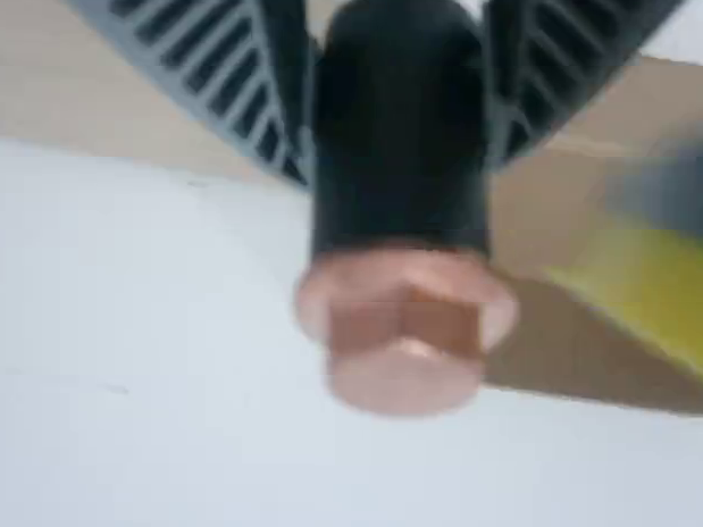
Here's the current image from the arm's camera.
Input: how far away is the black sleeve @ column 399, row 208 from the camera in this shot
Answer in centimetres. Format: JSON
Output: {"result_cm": 10.6}
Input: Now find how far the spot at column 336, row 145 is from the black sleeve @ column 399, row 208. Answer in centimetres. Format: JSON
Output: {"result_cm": 2.2}
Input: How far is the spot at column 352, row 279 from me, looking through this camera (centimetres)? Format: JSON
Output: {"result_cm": 10.1}
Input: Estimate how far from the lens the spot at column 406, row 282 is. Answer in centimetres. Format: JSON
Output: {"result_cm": 9.9}
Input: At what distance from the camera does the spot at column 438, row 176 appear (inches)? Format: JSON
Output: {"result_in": 4.3}
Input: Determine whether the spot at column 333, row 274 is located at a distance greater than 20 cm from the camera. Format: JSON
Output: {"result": false}
